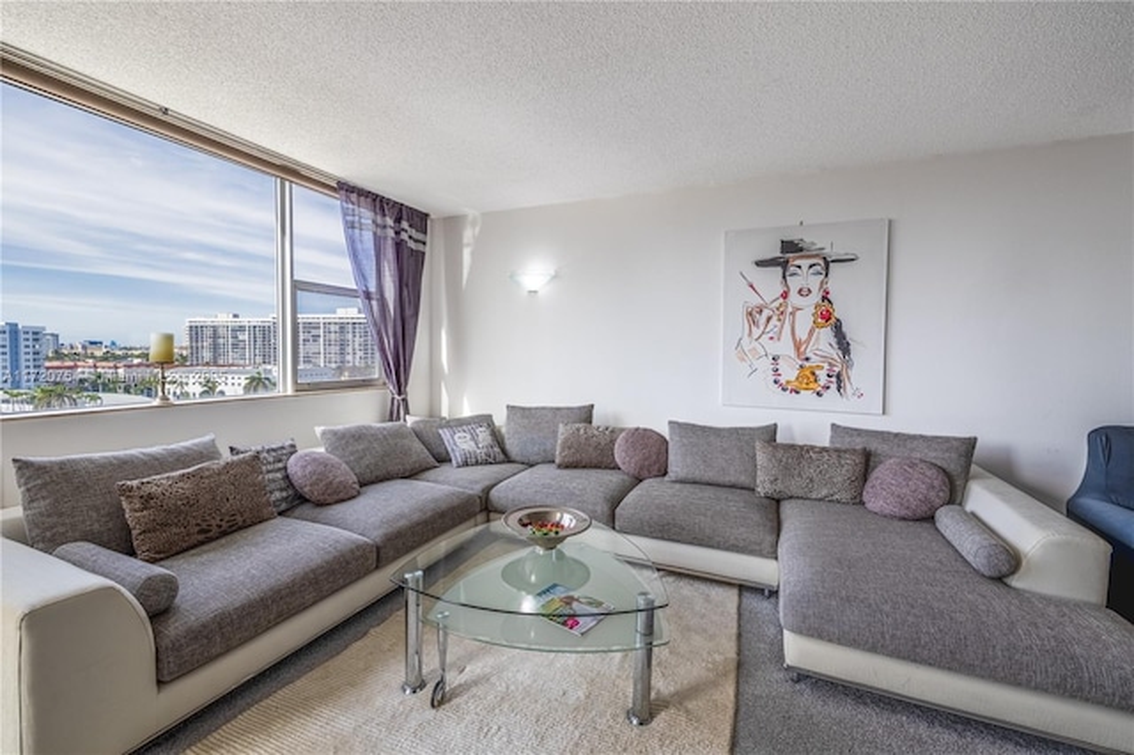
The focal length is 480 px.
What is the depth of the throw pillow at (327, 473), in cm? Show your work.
Edge pixels: (287, 476), (356, 476)
Actual size ≈ 35.8 cm
Apparent size = 356 - 287 = 69 px
Depth = focal length × actual size / apparent size = 480 × 35.8 / 69 = 249.0 cm
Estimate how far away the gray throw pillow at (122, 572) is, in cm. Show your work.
Edge pixels: (64, 543), (168, 610)
Actual size ≈ 38.4 cm
Apparent size = √((168 - 64)² + (610 - 543)²) = 124 px
Depth = focal length × actual size / apparent size = 480 × 38.4 / 124 = 148.6 cm
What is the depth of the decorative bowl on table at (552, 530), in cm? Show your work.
Edge pixels: (501, 521), (591, 526)
Actual size ≈ 38.5 cm
Apparent size = √((591 - 501)² + (526 - 521)²) = 90 px
Depth = focal length × actual size / apparent size = 480 × 38.5 / 90 = 205.3 cm
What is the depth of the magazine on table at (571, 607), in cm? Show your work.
Edge pixels: (535, 595), (600, 623)
Actual size ≈ 24.4 cm
Apparent size = √((600 - 535)² + (623 - 595)²) = 71 px
Depth = focal length × actual size / apparent size = 480 × 24.4 / 71 = 165.0 cm
